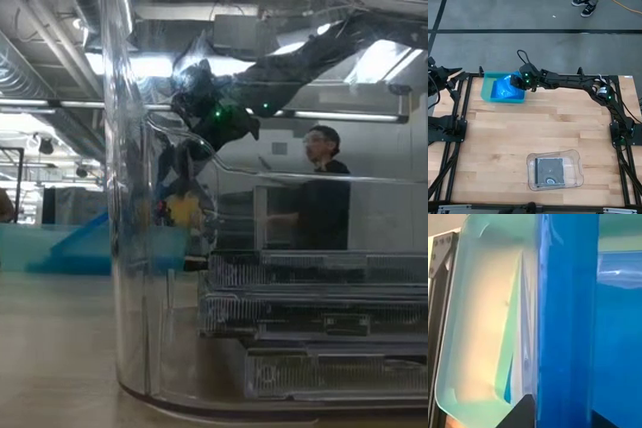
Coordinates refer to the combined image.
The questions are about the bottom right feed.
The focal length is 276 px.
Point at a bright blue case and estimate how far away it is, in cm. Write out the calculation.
Position in the image: (566, 355)
Endpoints: (538, 361), (590, 362)
Size in pixels = √((590 − 538)² + (362 − 361)²) = 52 px
Actual size ≈ 1.3 cm
Distance = focal length × actual size ÷ size in pixels = 276 × 1.3 ÷ 52 = 6.9 cm
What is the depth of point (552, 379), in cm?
6.7
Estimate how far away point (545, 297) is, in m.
0.066
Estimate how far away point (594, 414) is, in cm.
8.1
